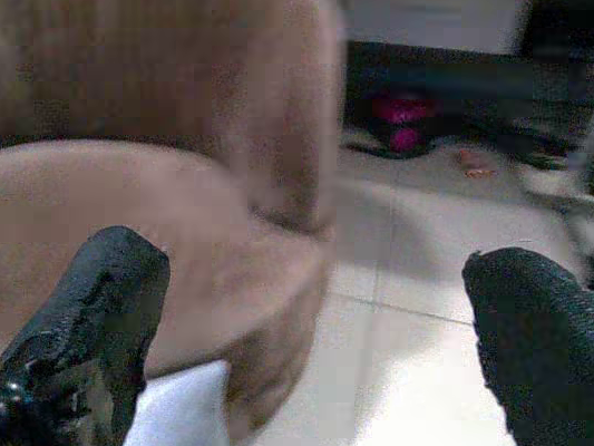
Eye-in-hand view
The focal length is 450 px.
pixel [381, 296] camera distance: 101.9 centimetres
pixel [59, 144] vs pixel [36, 232] nearer: pixel [36, 232]
dist pixel [145, 285] to pixel [36, 232]: 56.5 centimetres
direct distance pixel [273, 209]–pixel [59, 144]: 46.9 centimetres
d(pixel [362, 377], pixel [565, 288]): 82.8 centimetres
pixel [145, 285] camera range: 8.4 centimetres
pixel [273, 209] depth estimate: 62.0 centimetres
